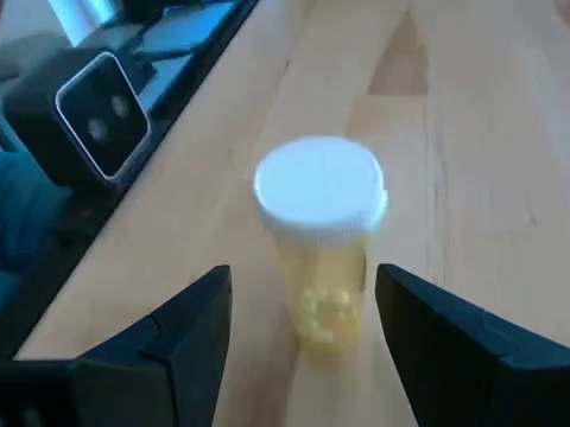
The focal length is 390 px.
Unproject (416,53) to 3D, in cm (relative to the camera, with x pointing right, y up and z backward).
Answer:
(7.9, 9.6, -23.3)

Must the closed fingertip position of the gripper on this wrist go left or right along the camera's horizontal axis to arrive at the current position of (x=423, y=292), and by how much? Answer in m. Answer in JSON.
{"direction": "right", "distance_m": 0.023}

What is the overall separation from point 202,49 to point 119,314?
0.211m

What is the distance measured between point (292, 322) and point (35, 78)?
0.135m

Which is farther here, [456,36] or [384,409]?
[456,36]

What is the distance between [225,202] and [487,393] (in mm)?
123

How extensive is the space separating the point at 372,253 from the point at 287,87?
0.127 meters

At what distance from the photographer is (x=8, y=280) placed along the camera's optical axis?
42.2cm

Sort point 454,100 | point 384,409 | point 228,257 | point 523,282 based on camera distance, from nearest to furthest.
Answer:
point 384,409
point 523,282
point 228,257
point 454,100

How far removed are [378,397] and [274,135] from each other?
5.07 inches

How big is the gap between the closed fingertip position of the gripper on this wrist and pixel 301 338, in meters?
0.021

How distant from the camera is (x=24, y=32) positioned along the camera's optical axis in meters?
0.578

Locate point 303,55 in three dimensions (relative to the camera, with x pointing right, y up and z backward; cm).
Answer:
(1.2, 10.3, -24.9)

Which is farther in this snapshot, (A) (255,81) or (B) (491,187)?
(A) (255,81)

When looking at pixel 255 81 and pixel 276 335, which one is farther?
pixel 255 81

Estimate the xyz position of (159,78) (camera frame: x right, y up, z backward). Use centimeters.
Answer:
(-8.1, 8.7, -24.5)

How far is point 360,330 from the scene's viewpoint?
0.381 feet

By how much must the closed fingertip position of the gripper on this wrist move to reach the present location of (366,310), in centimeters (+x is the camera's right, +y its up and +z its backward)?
(1.8, -1.2, -1.3)

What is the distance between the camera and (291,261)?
0.084 meters

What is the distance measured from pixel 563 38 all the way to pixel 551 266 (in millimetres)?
170

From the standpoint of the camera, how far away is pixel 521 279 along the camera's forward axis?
12.4 centimetres

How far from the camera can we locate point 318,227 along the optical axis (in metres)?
0.070

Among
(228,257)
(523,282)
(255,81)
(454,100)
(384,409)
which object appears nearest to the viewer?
(384,409)

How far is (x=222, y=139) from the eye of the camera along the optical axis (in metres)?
0.197

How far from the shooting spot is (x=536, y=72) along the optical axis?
0.203 m

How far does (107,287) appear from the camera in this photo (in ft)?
0.461

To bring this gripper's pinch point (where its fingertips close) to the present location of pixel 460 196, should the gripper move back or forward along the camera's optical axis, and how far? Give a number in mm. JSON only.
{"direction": "forward", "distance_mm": 41}
